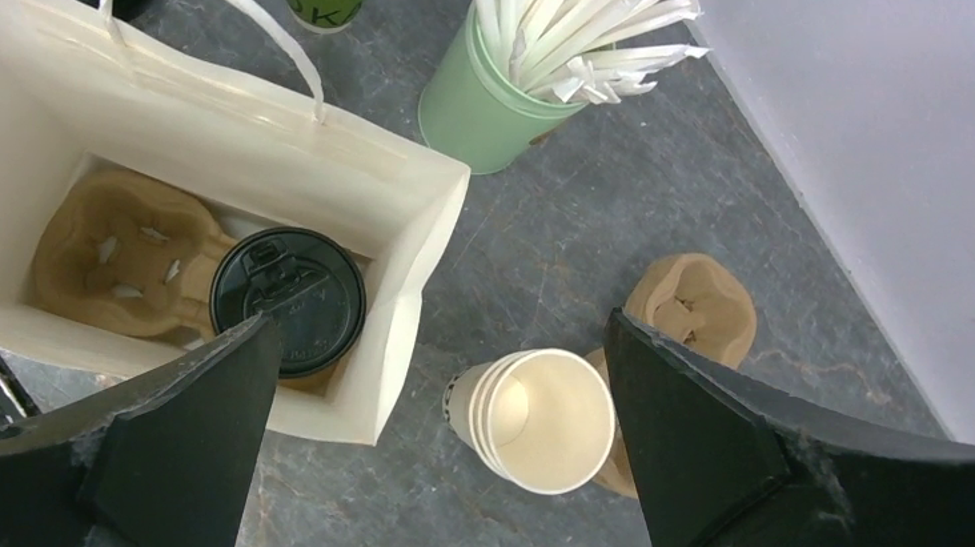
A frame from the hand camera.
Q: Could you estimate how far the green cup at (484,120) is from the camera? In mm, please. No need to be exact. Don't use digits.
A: four hundred twenty-five millimetres
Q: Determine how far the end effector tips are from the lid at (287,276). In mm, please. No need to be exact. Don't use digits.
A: two hundred four millimetres
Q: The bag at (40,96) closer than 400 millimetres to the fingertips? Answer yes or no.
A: yes
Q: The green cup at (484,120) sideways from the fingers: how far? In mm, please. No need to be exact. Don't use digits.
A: twenty-nine millimetres to the right
